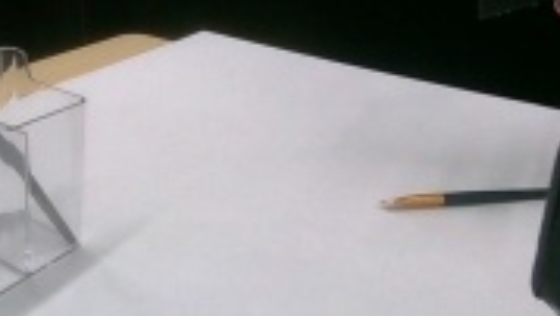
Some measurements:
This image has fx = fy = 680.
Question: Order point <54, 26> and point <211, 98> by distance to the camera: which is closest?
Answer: point <211, 98>

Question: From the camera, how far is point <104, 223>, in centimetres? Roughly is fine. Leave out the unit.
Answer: 38

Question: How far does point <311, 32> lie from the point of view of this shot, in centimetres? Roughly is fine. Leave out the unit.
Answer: 152

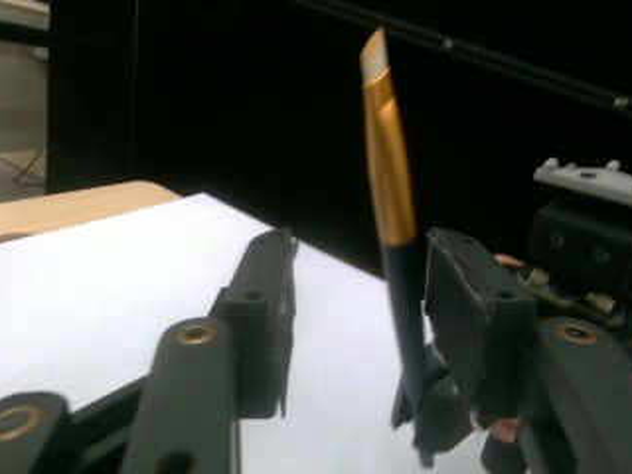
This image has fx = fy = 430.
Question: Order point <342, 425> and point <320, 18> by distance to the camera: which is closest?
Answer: point <342, 425>

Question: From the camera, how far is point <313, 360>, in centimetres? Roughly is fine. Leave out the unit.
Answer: 36

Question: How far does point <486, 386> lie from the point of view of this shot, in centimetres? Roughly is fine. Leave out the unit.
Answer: 8

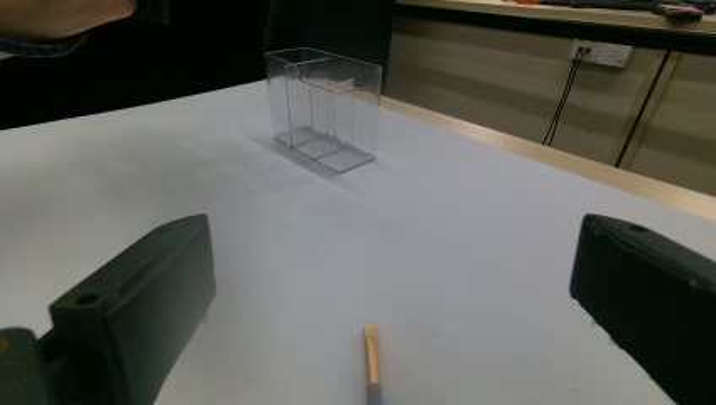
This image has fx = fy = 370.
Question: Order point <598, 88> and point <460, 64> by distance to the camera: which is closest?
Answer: point <598, 88>

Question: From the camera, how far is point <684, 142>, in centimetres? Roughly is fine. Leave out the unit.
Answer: 120

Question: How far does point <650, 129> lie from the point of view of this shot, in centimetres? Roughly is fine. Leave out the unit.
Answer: 124

